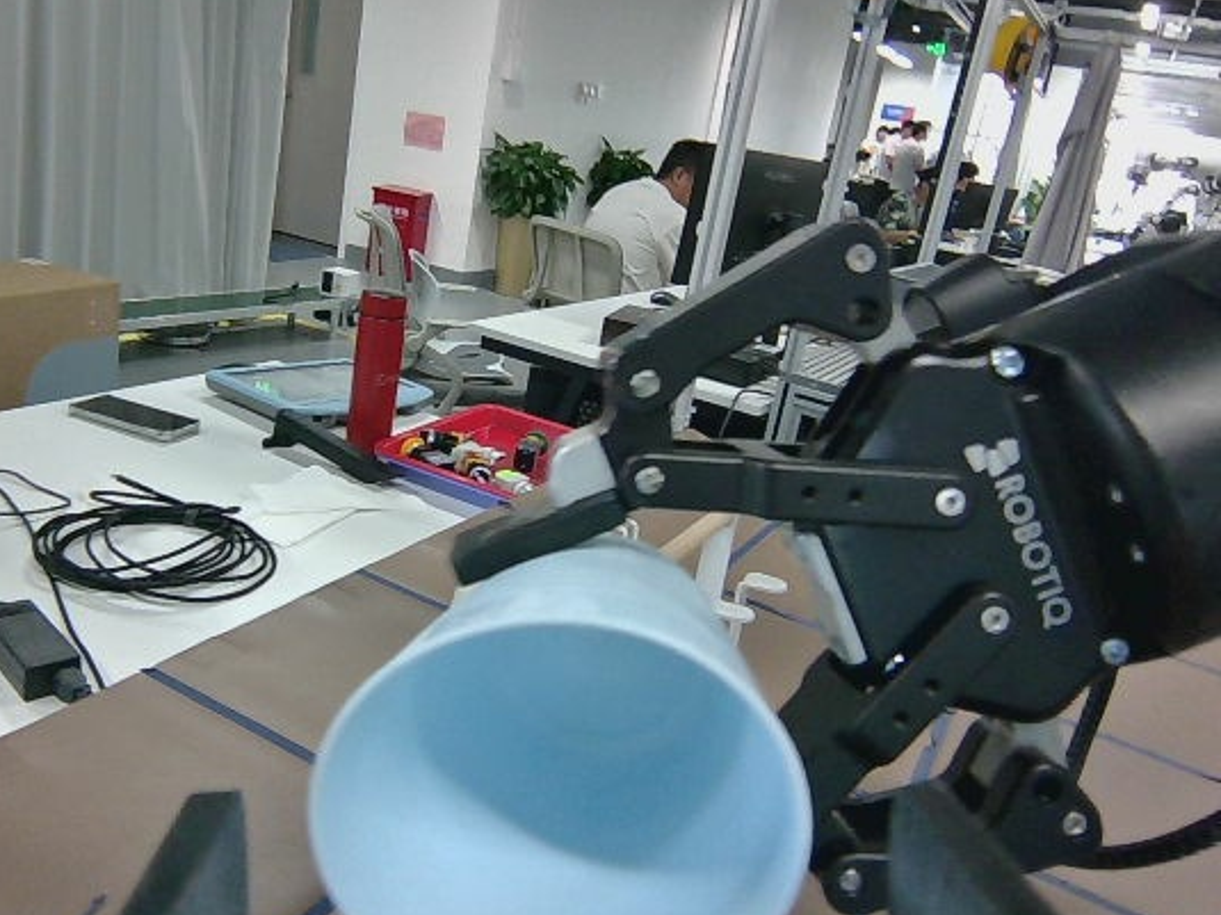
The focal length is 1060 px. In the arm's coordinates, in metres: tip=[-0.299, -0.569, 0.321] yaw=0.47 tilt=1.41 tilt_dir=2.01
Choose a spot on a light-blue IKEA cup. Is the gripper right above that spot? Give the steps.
Light-blue IKEA cup: at (564, 790)
Spot straight below the gripper: below the picture
Offset right in the picture ≈ 0.010 m
Offset up in the picture ≈ 0.073 m
Picture right, in the arm's axes = (cos(yaw), sin(yaw)) = (cos(0.47), sin(0.47)) = (0.892, 0.453)
Picture up, in the arm's axes = (-sin(yaw), cos(yaw)) = (-0.453, 0.892)
Move = offset right * picture right + offset up * picture up = 0.010 * (0.892, 0.453) + 0.073 * (-0.453, 0.892) = (-0.024, 0.070) m
New position = tip + move = (-0.299, -0.569) + (-0.024, 0.070) = (-0.323, -0.499) m
Distance to move = sqrt((-0.024)^2 + 0.070^2) = 0.074 m
Lined up (within 0.02 m)? 0.074 >= 0.02, so no
